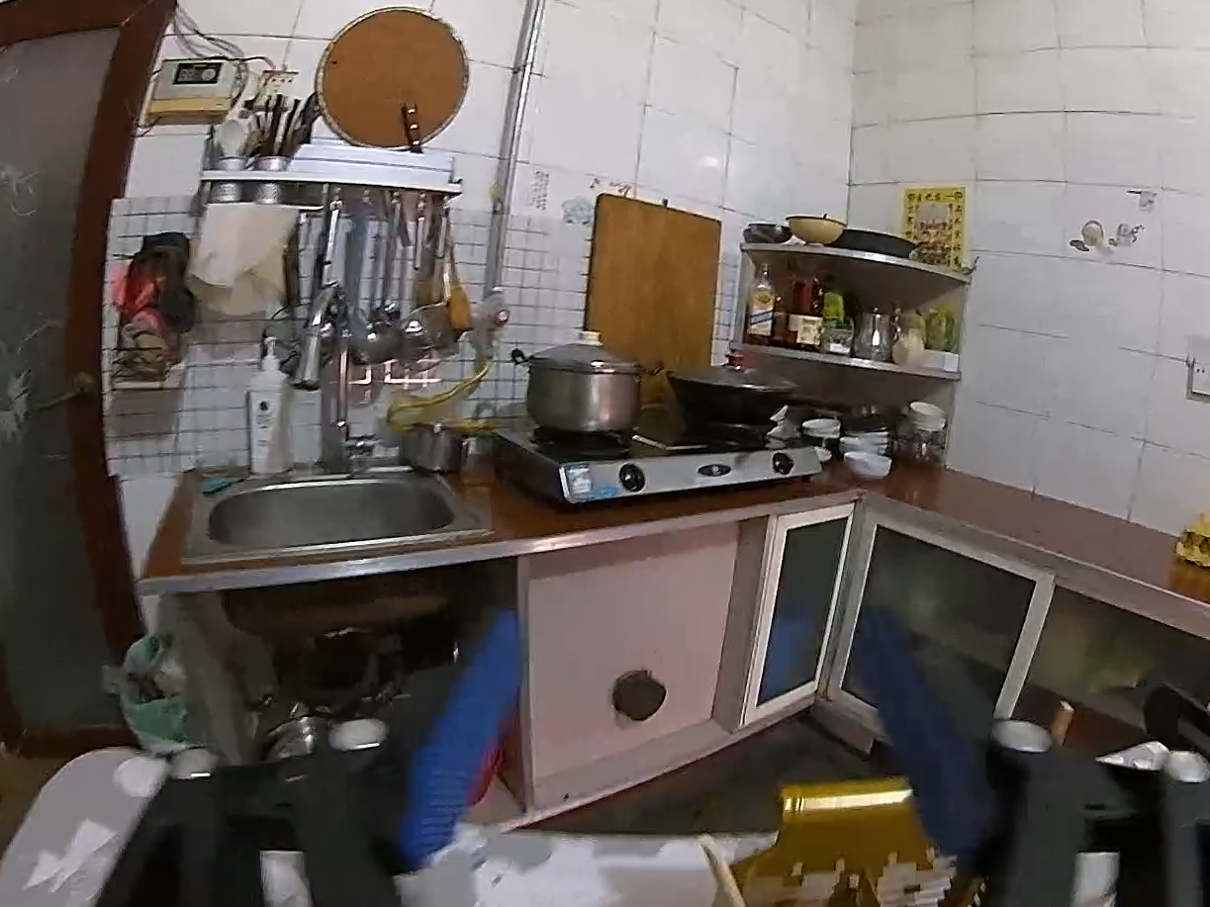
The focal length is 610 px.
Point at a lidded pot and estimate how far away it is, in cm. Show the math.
Pixel: (585, 392)
Opposite edges: (528, 382), (640, 382)
Span in the image = 640 - 528 = 112 px
Physical span ≈ 22.8 cm
Distance = focal length × physical span / span in the image = 610 × 22.8 / 112 = 124.2 cm
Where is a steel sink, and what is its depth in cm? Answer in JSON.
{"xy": [332, 515], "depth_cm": 93.3}
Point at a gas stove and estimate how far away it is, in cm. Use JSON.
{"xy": [659, 466], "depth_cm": 119.0}
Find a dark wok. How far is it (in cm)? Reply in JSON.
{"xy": [733, 392], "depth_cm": 139.8}
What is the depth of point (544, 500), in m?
1.139
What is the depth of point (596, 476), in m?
1.097
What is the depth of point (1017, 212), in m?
1.624
